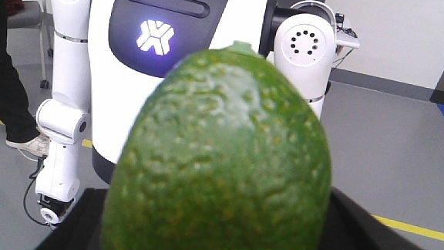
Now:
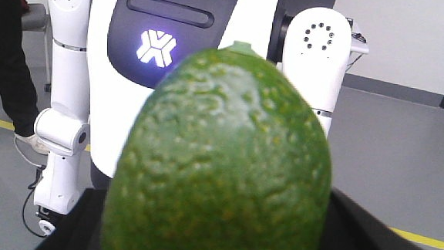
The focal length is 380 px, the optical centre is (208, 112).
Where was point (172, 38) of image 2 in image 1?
[170, 27]
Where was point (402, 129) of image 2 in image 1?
[393, 122]
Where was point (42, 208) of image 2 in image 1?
[44, 196]
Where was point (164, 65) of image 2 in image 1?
[163, 53]
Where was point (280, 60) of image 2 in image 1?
[272, 49]
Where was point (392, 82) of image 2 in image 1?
[383, 77]
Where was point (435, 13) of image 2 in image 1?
[424, 9]
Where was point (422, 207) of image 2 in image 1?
[412, 198]
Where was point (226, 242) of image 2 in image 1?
moved
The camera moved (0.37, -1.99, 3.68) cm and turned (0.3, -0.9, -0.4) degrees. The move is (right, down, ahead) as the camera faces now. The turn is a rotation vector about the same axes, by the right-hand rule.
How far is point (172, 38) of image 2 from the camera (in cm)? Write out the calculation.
Same point in image 1: (170, 27)
Lens distortion: small
Corrected for the turn = (170, 27) rotated by (-0.3, 0.9, 0.4) degrees = (177, 29)
Disparity in y = 29 - 38 = -9 px, too small to triangulate
Depth by eye ~ 54.4 cm
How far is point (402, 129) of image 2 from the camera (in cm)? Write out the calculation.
Same point in image 1: (393, 122)
Lens distortion: small
Corrected for the turn = (393, 122) rotated by (-0.3, 0.9, 0.4) degrees = (400, 125)
Disparity in y = 125 - 129 = -4 px, too small to triangulate
Depth by eye ~ 289.0 cm
